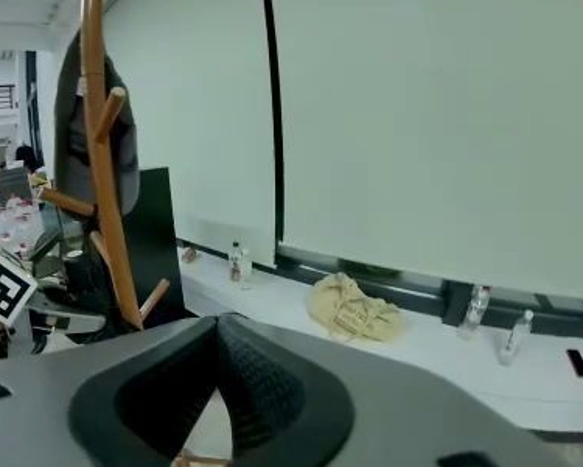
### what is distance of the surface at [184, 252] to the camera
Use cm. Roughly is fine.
It's about 145 cm away.

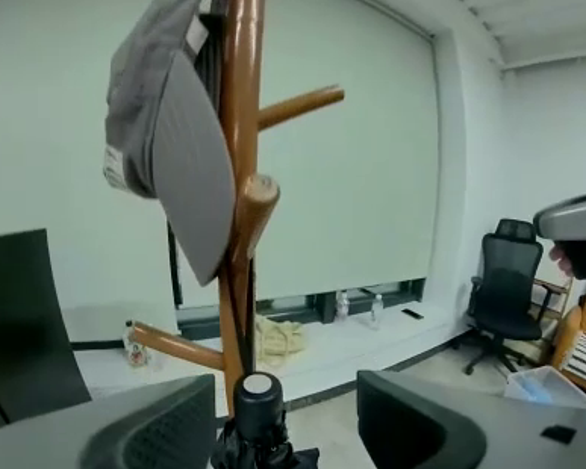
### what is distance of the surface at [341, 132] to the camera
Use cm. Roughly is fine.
It's about 116 cm away.

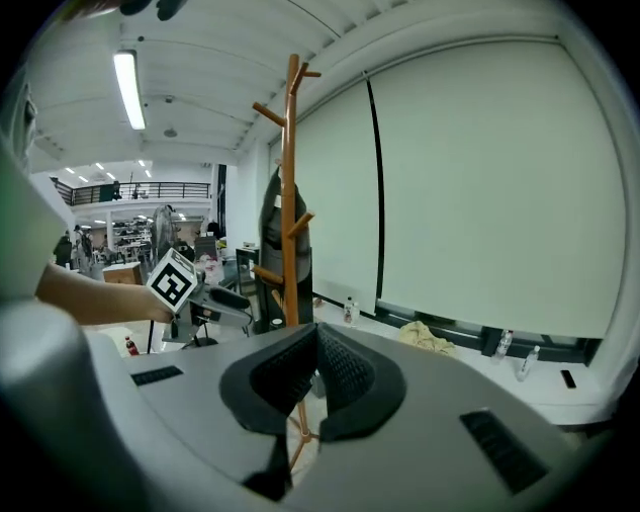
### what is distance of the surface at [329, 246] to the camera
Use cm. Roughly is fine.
It's about 139 cm away.

